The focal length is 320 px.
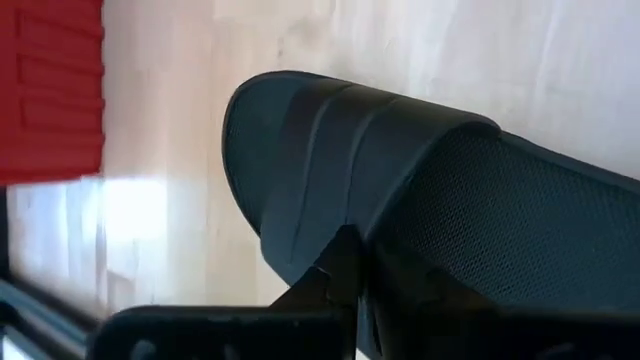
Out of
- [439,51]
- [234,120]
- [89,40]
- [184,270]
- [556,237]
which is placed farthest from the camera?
[89,40]

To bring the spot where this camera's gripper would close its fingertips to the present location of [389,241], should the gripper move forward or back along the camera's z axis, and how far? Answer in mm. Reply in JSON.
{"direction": "back", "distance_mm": 20}

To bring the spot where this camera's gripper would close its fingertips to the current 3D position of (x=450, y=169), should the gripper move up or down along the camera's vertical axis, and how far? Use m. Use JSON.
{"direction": "up", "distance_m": 0.025}

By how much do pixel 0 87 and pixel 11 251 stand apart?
10.95 inches

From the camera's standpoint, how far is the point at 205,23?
228 millimetres

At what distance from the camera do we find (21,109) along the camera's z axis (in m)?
0.243

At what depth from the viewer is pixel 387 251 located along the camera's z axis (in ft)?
0.265

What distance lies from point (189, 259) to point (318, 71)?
0.554 feet

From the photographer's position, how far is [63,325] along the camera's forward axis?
322 millimetres

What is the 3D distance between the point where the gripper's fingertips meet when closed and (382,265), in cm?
3.6

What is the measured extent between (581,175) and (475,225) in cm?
4.2

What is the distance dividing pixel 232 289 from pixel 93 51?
24.4 centimetres

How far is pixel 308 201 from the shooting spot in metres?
0.128

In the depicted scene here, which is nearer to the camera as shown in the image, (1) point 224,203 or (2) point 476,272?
(2) point 476,272

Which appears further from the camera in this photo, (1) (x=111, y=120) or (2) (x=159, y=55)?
(1) (x=111, y=120)

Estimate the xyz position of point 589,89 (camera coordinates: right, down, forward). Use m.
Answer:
(0.108, -0.038, 0.130)

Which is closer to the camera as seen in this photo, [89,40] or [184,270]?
[184,270]

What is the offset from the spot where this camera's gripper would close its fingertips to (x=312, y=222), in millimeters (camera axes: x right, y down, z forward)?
(-14, -4, 17)

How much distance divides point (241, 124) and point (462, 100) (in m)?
0.116

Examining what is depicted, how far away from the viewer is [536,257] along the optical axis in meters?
0.125

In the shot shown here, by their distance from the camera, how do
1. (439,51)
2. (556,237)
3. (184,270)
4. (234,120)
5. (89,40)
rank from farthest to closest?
(89,40)
(184,270)
(234,120)
(439,51)
(556,237)

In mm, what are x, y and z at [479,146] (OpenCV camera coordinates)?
(65, -15, 135)

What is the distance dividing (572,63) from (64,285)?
460 mm

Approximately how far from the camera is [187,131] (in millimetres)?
241

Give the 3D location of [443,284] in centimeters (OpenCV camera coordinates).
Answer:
(2.4, 2.0, 6.5)

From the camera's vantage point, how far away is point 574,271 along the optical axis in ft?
0.393

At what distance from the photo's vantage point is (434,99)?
0.158 meters
